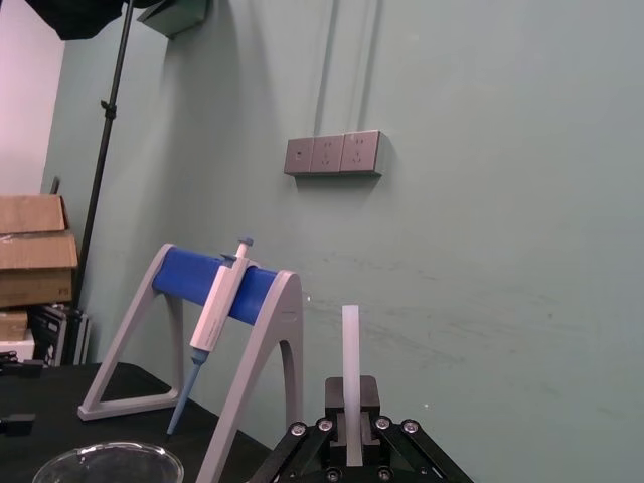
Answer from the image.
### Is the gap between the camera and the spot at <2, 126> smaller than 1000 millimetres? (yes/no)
no

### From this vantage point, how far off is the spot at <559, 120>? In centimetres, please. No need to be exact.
roughly 64 centimetres

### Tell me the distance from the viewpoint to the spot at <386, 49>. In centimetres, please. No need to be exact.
roughly 87 centimetres

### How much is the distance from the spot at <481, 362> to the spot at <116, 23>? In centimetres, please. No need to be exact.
roughly 223 centimetres

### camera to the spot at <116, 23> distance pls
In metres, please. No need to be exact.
roughly 1.93 metres

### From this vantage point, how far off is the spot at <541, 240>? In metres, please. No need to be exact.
roughly 0.64 metres

